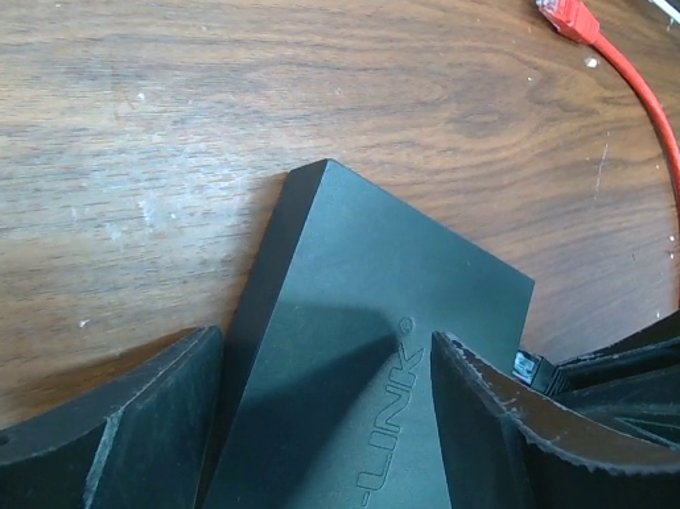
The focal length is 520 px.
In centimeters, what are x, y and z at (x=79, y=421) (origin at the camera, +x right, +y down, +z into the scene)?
(-4.2, 2.7, 8.4)

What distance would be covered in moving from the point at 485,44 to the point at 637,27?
13.0 centimetres

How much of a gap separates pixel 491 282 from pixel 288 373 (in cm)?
8.2

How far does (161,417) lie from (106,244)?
0.191 ft

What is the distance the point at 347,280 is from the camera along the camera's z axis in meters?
0.149

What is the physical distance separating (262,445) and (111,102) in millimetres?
100

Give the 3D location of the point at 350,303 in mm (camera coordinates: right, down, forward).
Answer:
(3, 14, 149)

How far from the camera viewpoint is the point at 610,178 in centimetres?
26.7

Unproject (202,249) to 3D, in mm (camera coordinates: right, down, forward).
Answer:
(-40, -1, 152)

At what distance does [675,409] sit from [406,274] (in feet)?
0.325

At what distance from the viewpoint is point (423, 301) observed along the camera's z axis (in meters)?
0.163

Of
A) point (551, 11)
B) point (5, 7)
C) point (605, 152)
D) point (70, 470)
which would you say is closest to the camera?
point (70, 470)

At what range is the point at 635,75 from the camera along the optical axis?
0.275 m

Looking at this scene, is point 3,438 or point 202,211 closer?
point 3,438

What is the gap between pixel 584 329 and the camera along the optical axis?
252mm

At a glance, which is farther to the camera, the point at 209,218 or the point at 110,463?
the point at 209,218

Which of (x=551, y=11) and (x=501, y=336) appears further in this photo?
(x=551, y=11)

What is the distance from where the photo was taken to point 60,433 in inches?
3.08

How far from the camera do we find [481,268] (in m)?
0.177

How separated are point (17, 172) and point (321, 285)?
0.267ft

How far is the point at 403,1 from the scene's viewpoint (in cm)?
19.4

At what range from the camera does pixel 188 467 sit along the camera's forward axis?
117 millimetres

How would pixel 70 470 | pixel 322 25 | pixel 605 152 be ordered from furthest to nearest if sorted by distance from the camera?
pixel 605 152 > pixel 322 25 > pixel 70 470
